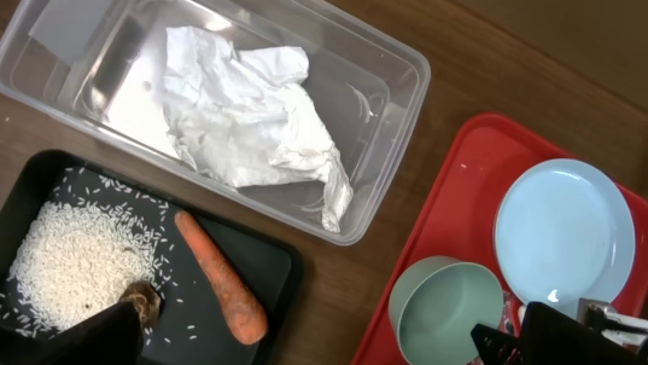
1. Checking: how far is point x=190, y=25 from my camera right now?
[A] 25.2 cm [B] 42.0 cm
[B] 42.0 cm
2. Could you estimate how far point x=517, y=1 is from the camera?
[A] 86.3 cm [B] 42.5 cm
[B] 42.5 cm
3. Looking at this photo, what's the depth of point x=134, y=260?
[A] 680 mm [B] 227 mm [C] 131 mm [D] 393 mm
[D] 393 mm
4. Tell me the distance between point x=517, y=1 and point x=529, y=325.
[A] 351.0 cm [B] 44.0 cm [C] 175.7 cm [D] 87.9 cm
[B] 44.0 cm
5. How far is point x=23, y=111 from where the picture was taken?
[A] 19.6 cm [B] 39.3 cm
[B] 39.3 cm
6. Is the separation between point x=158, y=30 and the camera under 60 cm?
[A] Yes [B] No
[A] Yes
